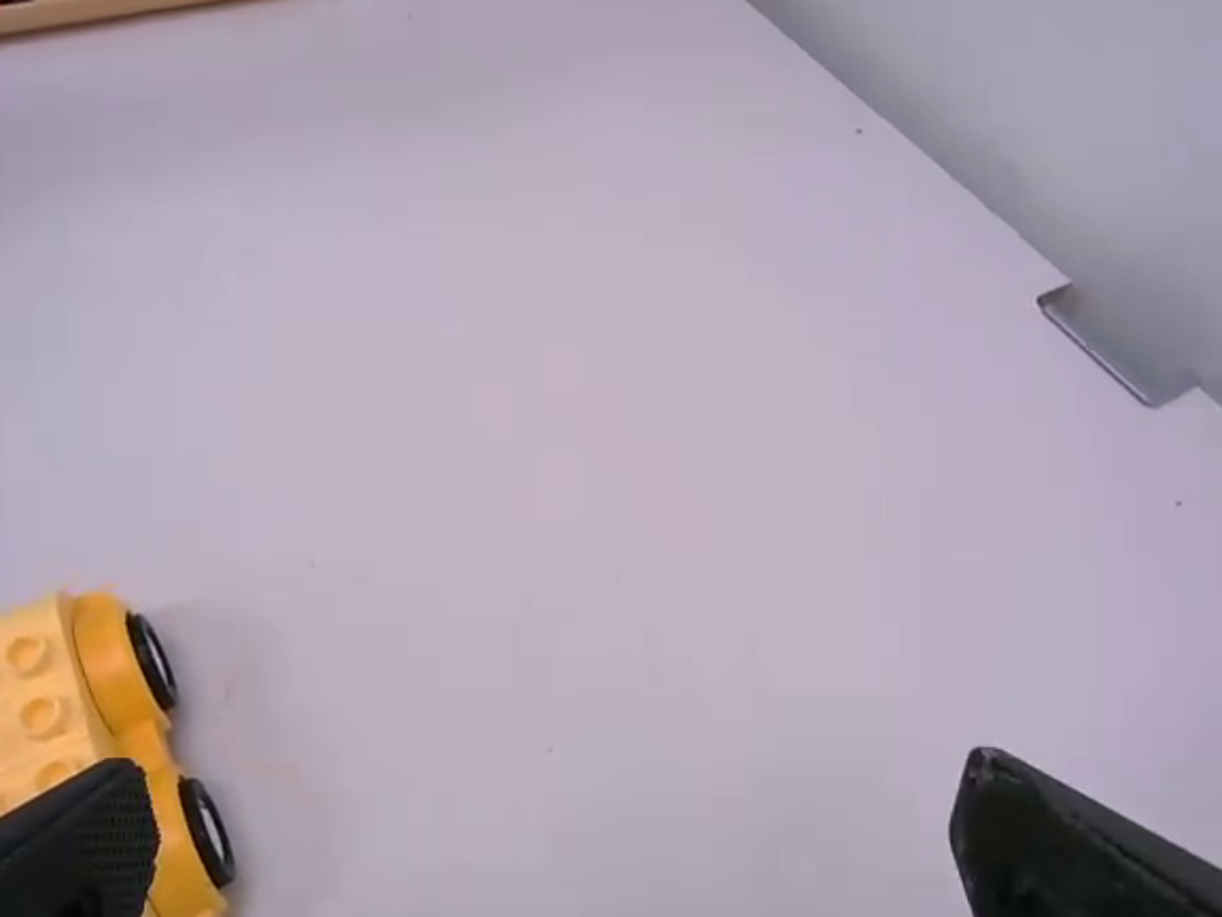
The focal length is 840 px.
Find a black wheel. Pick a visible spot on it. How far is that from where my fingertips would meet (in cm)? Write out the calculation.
Where the fingertips would meet: pixel (551, 801), depth ≈ 9.5 cm
Black wheel: pixel (200, 814), depth ≈ 19.1 cm
Forward = object depth − fingertip depth = 19.1 − 9.5 = 9.6 cm
Right of the fingertips ≈ -8.0 cm
Down from the fingertips ≈ 3.8 cm
Distance = √(forward² + right² + down²) = √(9.6² + (-8.0)² + 3.8²) = 13.1 cm
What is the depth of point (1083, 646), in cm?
26.5
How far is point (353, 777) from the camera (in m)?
0.221
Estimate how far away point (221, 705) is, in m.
0.227
